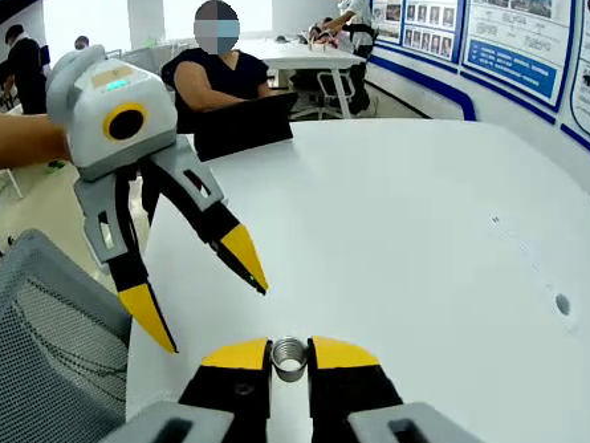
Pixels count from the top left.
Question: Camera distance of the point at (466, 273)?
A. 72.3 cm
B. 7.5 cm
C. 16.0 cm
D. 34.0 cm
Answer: D. 34.0 cm

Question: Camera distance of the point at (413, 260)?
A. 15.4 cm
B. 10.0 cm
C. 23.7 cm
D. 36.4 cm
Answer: D. 36.4 cm

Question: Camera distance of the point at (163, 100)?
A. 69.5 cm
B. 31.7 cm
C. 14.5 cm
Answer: C. 14.5 cm

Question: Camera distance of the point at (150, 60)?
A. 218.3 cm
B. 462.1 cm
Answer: A. 218.3 cm

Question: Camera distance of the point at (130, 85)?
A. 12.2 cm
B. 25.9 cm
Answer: A. 12.2 cm

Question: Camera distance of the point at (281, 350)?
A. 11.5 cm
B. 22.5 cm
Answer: A. 11.5 cm

